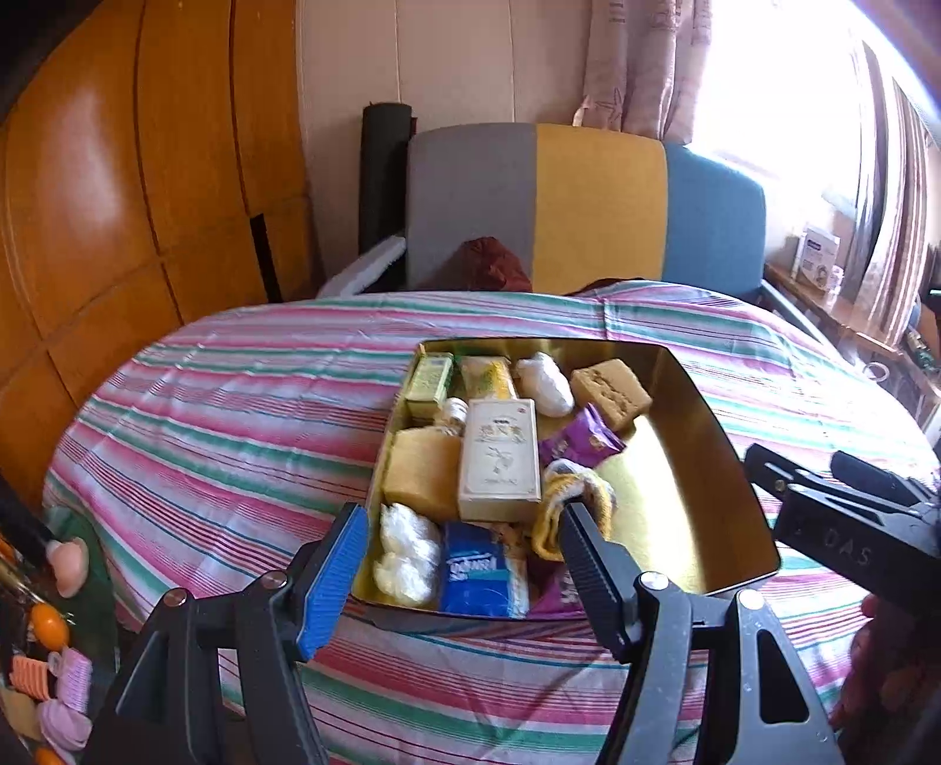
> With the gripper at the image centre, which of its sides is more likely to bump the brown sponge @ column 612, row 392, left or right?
right
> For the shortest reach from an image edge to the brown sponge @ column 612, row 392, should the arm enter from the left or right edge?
right
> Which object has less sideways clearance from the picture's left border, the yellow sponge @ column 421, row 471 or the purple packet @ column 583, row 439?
the yellow sponge
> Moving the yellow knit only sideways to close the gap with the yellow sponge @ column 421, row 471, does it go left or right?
left
